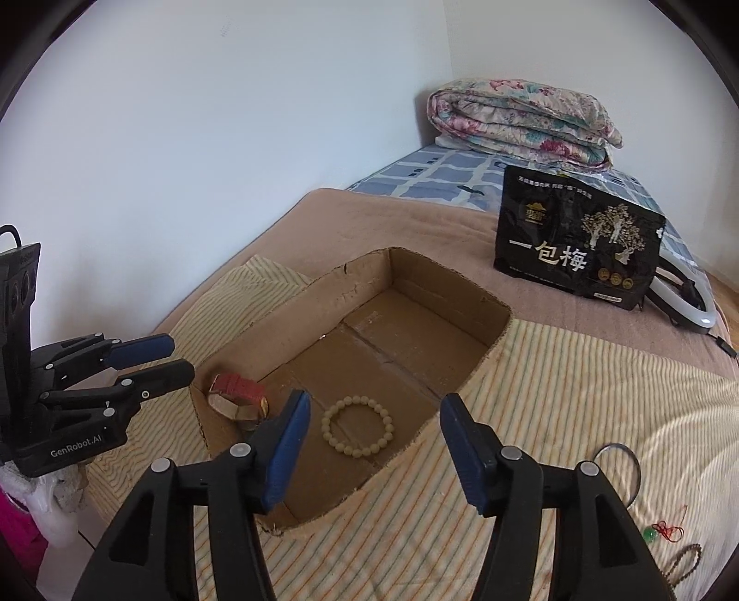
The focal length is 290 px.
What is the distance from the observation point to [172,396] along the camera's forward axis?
27.6 cm

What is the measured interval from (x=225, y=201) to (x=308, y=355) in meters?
0.345

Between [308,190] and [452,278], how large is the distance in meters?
0.474

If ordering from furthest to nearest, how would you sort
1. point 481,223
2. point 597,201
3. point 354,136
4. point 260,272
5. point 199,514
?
point 354,136 → point 481,223 → point 260,272 → point 597,201 → point 199,514

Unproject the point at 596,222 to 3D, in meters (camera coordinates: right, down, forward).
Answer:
(0.274, -0.121, 0.251)

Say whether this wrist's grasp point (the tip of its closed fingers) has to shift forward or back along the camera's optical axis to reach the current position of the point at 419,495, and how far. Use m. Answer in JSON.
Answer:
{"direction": "forward", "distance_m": 0.060}

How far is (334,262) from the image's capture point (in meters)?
0.416

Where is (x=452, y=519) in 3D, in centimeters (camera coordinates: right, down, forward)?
(6.1, 15.1, 17.1)

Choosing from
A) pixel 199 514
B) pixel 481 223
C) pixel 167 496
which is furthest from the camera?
pixel 481 223

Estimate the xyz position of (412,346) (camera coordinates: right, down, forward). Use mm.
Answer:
(41, 26, 283)

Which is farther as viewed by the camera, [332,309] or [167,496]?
[332,309]

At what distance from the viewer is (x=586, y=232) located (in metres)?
0.267

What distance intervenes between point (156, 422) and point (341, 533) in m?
0.254

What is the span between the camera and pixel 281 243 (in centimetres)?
47.3

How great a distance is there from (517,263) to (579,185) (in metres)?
0.140

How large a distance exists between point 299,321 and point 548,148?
1.035m

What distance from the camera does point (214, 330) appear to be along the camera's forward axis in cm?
33.9

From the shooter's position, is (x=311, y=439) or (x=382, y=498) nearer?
(x=382, y=498)

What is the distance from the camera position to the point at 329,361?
0.934 feet

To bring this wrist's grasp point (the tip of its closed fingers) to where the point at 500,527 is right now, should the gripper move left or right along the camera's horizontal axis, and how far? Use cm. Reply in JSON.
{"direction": "right", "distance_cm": 2.9}

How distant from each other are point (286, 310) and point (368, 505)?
192mm

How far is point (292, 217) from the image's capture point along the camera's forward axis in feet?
1.761

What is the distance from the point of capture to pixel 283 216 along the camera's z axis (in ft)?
1.829

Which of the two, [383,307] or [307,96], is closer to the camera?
[383,307]

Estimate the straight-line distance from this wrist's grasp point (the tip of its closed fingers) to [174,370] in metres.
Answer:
0.128

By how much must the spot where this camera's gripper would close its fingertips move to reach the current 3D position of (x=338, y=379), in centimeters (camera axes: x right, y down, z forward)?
(-3.3, 2.0, 13.9)

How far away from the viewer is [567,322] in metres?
0.287
